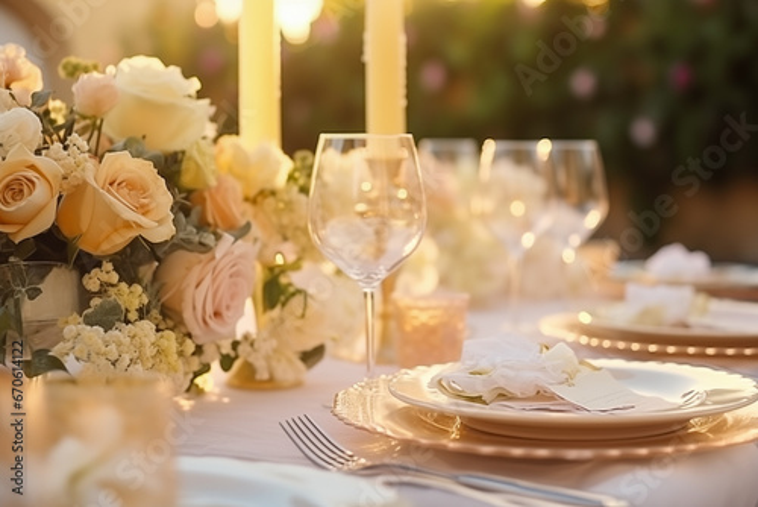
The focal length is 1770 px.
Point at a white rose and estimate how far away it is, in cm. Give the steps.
Pixel: (156, 105)
Endpoints: (115, 82), (205, 131)
Size in pixels = √((205 − 115)² + (131 − 82)²) = 102 px
Real size ≈ 8.3 cm
Depth = focal length × real size / size in pixels = 1770 × 8.3 / 102 = 144.0 cm
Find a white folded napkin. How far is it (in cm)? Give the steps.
Pixel: (537, 380)
Endpoints: (434, 377), (673, 404)
Size in pixels = √((673 − 434)² + (404 − 377)²) = 241 px
Real size ≈ 17.7 cm
Depth = focal length × real size / size in pixels = 1770 × 17.7 / 241 = 130.0 cm
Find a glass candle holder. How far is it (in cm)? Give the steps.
Pixel: (429, 328)
Endpoints: (396, 358), (466, 293)
Size in pixels = √((466 − 396)² + (358 − 293)²) = 96 px
Real size ≈ 8.9 cm
Depth = focal length × real size / size in pixels = 1770 × 8.9 / 96 = 164.1 cm
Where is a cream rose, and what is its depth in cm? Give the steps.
Pixel: (117, 205)
Endpoints: (58, 225), (167, 188)
Size in pixels = √((167 − 58)² + (225 − 188)²) = 115 px
Real size ≈ 8.8 cm
Depth = focal length × real size / size in pixels = 1770 × 8.8 / 115 = 135.4 cm
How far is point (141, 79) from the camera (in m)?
1.442
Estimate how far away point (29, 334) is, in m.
1.321
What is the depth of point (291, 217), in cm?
158.4
